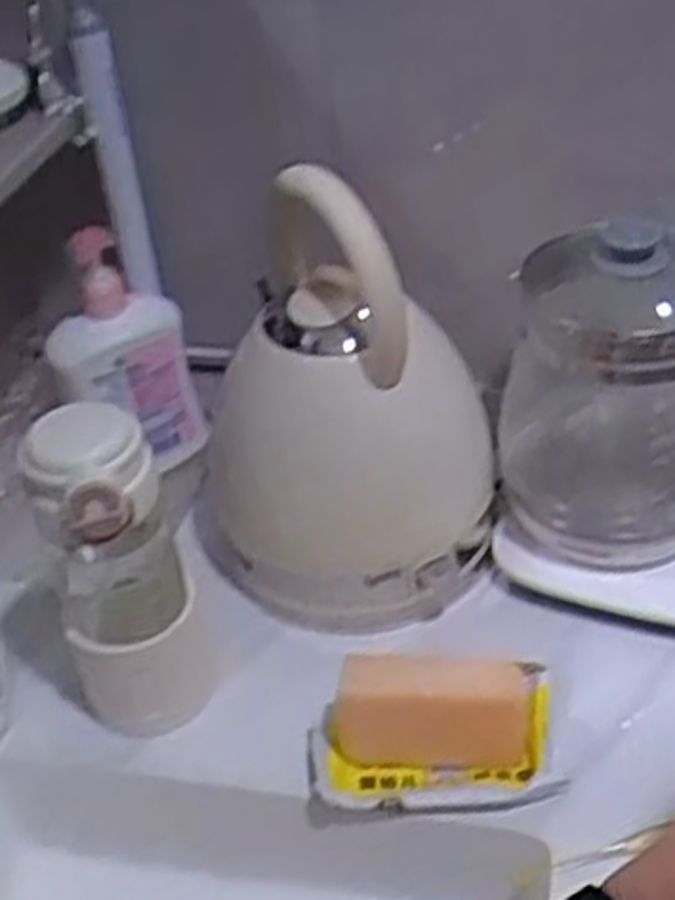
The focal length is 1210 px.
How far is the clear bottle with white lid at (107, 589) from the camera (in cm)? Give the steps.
Edge pixels: (63, 405), (167, 733)
True size ≈ 19.6 cm
Apparent size = √((167 − 63)² + (733 − 405)²) = 344 px
Distance = focal length × true size / apparent size = 1210 × 19.6 / 344 = 68.9 cm
